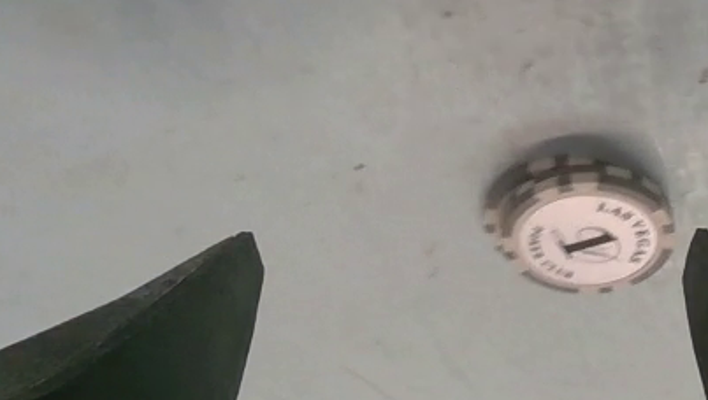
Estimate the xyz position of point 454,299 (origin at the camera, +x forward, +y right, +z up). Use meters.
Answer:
(0.212, 0.029, -0.028)

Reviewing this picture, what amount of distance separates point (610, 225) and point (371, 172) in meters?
0.06

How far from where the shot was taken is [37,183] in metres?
0.21

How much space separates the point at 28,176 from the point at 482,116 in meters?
0.12

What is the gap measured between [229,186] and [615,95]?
0.10 meters

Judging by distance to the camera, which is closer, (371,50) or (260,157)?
(371,50)

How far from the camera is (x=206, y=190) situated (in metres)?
0.20

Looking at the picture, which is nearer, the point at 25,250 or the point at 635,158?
the point at 635,158

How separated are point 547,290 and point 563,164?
4.9 centimetres

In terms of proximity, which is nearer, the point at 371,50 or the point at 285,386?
the point at 371,50

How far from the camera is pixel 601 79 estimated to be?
5.83 inches

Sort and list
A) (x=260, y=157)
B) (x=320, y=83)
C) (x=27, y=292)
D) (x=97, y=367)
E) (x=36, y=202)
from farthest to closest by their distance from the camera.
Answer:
(x=27, y=292) > (x=36, y=202) > (x=260, y=157) > (x=320, y=83) > (x=97, y=367)

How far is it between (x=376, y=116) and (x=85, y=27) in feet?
0.21

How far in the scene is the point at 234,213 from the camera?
8.00 inches

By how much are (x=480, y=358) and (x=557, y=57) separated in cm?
11.5

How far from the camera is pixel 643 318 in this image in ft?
0.67

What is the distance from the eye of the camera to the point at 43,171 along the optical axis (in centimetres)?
20.6

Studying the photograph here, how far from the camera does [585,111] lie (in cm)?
15.5

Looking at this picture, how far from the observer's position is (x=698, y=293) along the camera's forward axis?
0.13 m

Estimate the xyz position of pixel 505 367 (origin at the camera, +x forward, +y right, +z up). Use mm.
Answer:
(234, 48, -52)

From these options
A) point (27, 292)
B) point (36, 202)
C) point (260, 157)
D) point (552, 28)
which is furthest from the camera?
point (27, 292)

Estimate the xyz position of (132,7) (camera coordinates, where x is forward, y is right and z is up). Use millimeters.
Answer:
(161, -44, 39)

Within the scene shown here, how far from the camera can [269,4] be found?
0.501 feet
